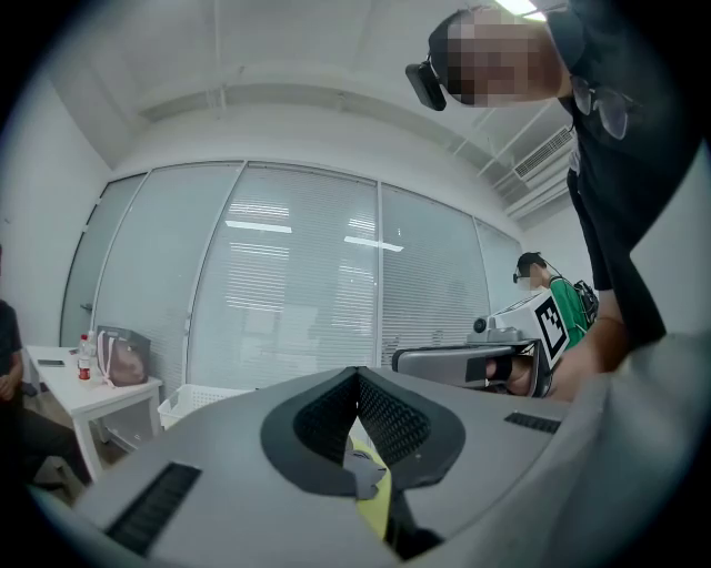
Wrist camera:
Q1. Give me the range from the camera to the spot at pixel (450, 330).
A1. Its depth is about 111.4 centimeters.

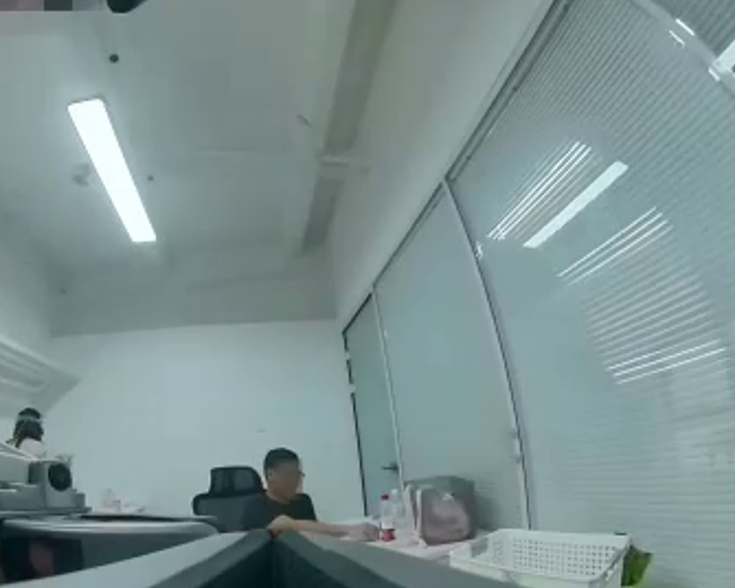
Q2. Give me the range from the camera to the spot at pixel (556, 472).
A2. Its depth is about 103.2 centimeters.

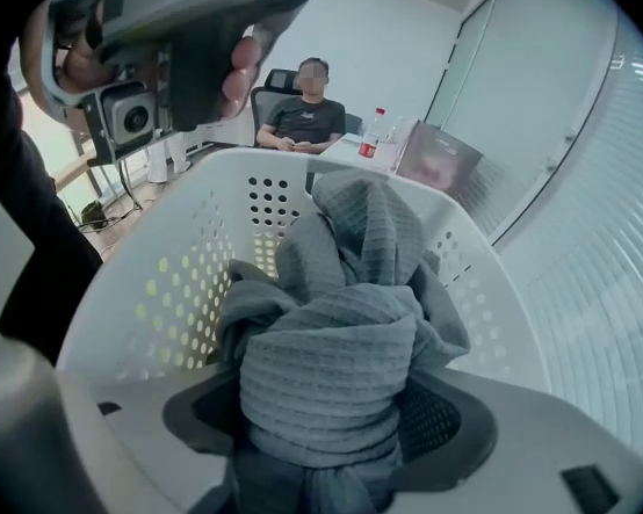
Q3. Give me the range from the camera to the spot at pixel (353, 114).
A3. Its depth is about 177.9 centimeters.

